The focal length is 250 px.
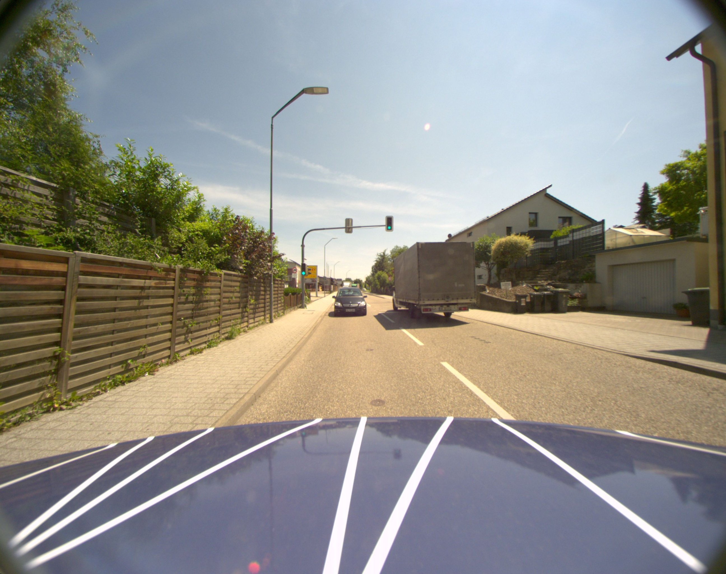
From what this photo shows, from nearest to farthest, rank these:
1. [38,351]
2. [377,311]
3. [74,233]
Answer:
[38,351], [74,233], [377,311]

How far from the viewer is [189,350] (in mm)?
5358

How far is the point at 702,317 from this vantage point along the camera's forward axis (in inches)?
281

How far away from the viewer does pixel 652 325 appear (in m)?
8.50

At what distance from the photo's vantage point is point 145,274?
13.1ft

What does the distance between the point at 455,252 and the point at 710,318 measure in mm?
6762

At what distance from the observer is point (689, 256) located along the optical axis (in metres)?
9.09

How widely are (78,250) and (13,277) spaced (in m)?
2.06

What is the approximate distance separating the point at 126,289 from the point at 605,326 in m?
12.7

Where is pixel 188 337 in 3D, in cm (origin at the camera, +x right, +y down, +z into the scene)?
(-362, 97, 523)

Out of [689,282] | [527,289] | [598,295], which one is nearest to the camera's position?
[689,282]

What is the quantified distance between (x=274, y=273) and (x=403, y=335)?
519 cm

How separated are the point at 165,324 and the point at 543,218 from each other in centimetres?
3051

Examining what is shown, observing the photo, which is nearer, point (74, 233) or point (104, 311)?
point (104, 311)

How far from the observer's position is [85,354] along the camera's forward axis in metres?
3.25

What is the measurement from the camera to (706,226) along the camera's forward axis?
6755 millimetres

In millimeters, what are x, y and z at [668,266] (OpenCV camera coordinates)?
(11776, -895, 9875)

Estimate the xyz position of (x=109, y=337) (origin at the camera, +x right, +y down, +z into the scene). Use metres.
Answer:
(-3.57, 0.67, 3.57)

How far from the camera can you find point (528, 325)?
9.34 metres

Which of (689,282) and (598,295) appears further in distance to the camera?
(598,295)

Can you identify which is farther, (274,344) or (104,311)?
(274,344)

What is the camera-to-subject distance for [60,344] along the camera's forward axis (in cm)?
295

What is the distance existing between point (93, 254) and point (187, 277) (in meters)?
1.35
